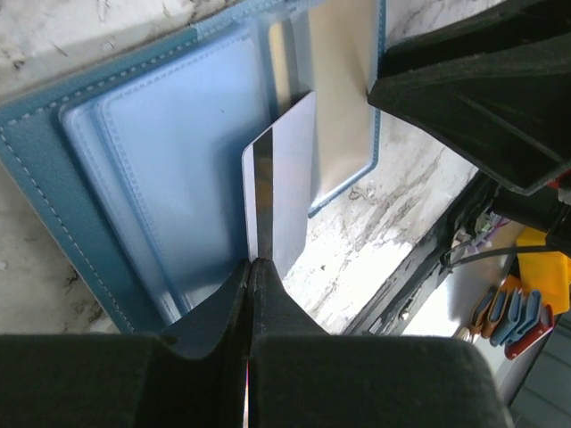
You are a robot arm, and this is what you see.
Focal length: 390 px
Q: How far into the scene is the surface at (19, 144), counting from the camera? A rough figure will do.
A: It's roughly 88mm from the lens.
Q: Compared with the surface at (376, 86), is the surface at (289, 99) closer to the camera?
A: yep
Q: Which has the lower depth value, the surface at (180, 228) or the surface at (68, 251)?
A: Pretty sure it's the surface at (68, 251).
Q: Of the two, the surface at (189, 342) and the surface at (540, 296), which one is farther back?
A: Farther: the surface at (540, 296)
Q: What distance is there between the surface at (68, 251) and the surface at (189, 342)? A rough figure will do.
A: Close to 58mm.
